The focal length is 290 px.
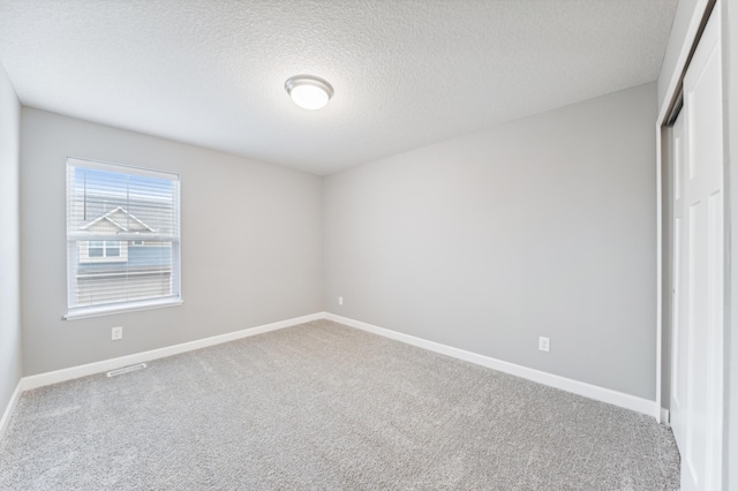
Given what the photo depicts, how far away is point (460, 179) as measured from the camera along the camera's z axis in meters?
3.15

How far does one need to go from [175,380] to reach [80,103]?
2.50m

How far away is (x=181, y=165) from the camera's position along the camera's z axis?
3.34 m

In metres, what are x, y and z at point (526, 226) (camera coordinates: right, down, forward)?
(1.45, -0.18, 2.68)

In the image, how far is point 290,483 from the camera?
1.51 m

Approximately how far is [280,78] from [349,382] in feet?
8.28

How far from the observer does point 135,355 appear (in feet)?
9.83

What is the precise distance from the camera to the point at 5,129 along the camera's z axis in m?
2.00

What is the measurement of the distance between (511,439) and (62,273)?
3.91 m

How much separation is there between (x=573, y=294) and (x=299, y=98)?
2701 mm

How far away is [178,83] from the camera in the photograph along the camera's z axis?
6.93 feet

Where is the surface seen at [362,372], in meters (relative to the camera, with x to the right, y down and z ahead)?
(-0.06, 1.23, 2.81)

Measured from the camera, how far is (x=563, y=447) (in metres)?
1.77

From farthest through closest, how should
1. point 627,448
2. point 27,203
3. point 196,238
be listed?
point 196,238 → point 27,203 → point 627,448

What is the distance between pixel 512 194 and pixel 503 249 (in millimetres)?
535

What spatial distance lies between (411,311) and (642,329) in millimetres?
2113

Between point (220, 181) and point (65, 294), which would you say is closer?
point (65, 294)

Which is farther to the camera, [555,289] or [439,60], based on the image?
[555,289]

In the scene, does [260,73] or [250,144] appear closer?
[260,73]

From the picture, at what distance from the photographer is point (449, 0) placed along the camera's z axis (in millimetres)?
1432

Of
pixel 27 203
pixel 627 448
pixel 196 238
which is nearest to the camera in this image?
pixel 627 448

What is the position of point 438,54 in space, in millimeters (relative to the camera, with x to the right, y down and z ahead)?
(439, -1201, 1831)

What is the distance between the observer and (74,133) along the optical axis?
8.84 feet
